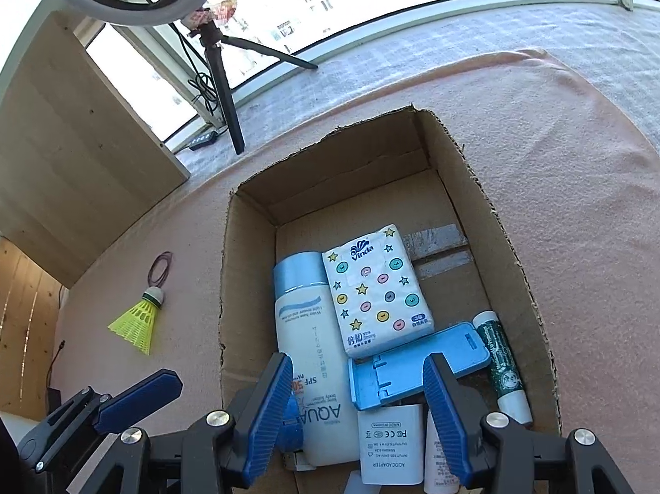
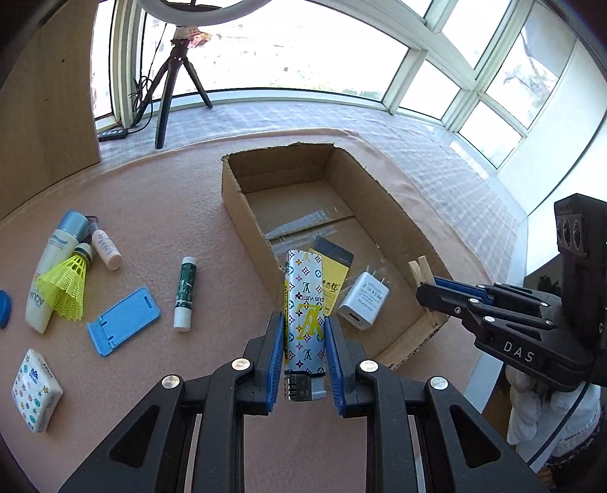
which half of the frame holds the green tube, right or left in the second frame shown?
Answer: Left
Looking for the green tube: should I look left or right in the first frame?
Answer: Right
